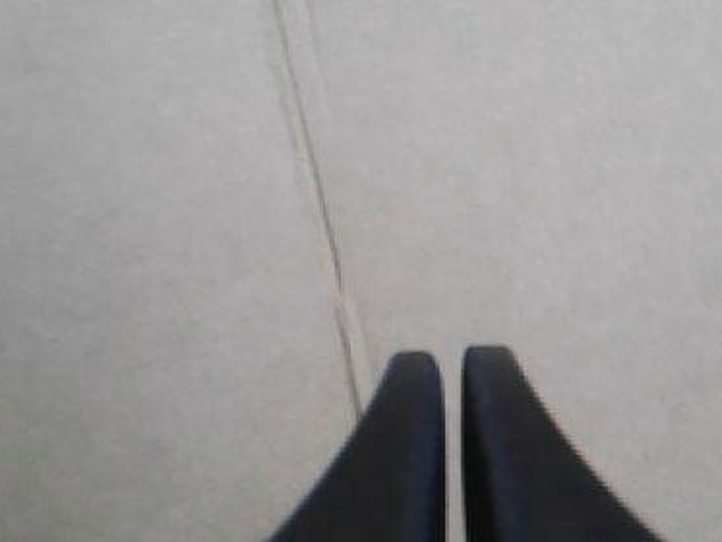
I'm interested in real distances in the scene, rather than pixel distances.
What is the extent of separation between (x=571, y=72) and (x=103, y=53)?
131 millimetres

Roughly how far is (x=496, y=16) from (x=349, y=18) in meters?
0.043

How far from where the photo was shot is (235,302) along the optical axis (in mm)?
266

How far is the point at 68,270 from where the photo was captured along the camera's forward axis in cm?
25.9

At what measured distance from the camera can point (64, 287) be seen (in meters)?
0.259

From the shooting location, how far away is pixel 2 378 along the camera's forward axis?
25.9 cm

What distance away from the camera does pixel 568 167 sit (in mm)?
278

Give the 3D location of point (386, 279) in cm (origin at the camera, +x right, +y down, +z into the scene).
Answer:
(0.7, 0.2, 27.2)

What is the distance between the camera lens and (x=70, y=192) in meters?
0.257

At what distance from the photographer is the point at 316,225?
268 mm

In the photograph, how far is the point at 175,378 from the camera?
26.5 centimetres

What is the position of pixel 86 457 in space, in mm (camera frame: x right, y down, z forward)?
(-71, 48, 264)

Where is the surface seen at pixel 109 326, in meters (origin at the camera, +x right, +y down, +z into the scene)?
(-0.065, 0.014, 0.262)

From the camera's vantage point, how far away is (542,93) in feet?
0.899

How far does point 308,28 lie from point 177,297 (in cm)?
8.1

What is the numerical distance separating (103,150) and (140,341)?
2.03 inches

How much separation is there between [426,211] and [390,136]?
0.024 metres

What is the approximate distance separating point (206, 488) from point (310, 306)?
0.055 meters
